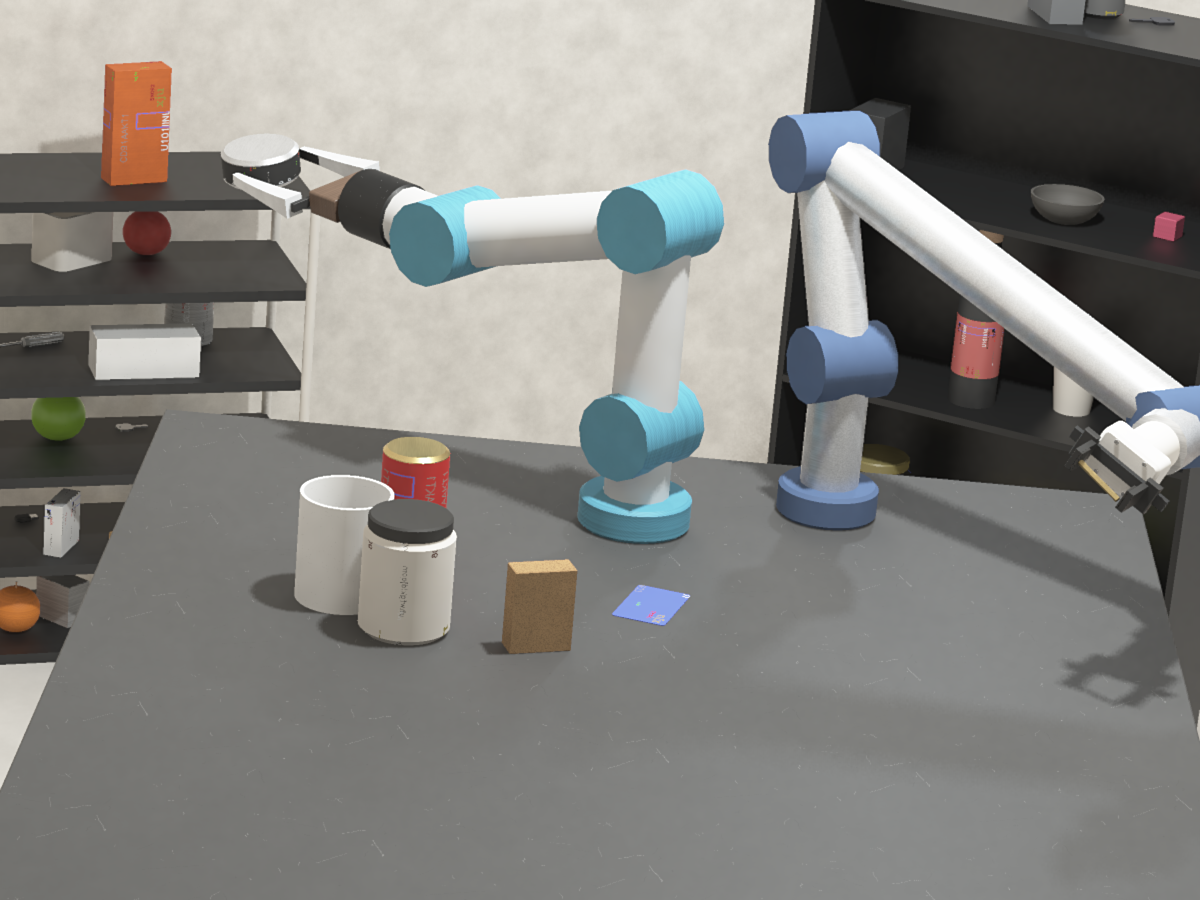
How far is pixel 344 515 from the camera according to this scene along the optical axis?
3.63m

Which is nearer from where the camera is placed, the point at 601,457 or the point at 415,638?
the point at 415,638

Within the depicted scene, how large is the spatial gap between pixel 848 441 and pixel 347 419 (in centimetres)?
227.8

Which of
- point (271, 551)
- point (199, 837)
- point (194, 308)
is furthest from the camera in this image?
point (194, 308)

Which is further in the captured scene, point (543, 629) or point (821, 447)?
point (821, 447)

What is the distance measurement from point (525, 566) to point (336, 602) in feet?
0.64

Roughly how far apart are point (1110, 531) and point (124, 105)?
2.02 meters

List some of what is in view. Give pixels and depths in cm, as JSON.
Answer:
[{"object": "jar", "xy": [407, 572], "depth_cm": 357.7}, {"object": "card", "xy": [651, 605], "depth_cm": 374.6}]

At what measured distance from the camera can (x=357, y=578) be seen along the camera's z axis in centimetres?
365.5

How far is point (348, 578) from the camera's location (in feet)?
11.98

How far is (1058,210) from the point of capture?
15.342ft

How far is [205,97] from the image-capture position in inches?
231.37

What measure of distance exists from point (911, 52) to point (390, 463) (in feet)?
4.54

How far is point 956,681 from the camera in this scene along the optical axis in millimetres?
3635

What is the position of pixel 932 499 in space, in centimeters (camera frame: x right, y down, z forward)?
(35.5, 5.3, 408.4)

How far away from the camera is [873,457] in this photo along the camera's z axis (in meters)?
4.92

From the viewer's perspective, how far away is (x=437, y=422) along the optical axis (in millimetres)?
6192

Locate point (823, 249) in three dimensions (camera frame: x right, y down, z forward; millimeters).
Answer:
(230, -206, 3931)
